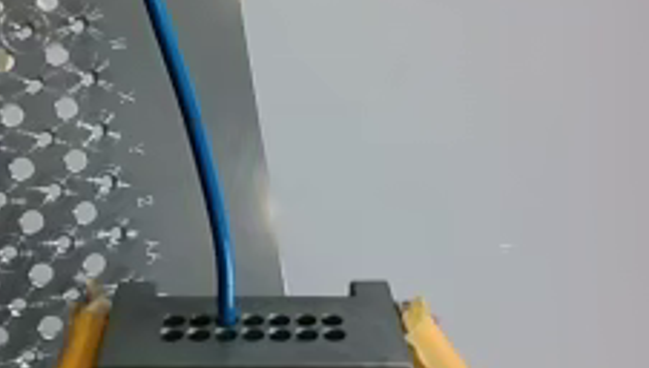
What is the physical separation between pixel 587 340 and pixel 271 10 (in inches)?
8.28

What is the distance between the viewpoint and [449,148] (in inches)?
15.22

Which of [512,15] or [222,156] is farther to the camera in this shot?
[512,15]

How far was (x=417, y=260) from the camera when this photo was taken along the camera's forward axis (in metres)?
0.382

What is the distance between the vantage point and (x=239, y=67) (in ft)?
1.100

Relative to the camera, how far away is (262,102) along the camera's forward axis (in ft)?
1.170

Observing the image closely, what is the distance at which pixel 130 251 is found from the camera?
32.2 cm

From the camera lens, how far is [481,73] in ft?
1.281

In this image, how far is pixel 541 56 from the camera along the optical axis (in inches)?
15.73

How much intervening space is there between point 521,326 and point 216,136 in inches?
6.64

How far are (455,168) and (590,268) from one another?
0.271 feet

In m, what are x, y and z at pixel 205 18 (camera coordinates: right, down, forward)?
(-0.046, -0.063, 0.331)

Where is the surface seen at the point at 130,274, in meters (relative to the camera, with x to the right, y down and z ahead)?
(-0.073, 0.034, 0.321)

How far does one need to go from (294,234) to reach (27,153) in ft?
0.376

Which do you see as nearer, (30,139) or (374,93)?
(30,139)

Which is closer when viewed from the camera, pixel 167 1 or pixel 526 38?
pixel 167 1

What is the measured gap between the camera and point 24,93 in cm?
31.0

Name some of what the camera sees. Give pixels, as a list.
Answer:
- black connector [251,360]
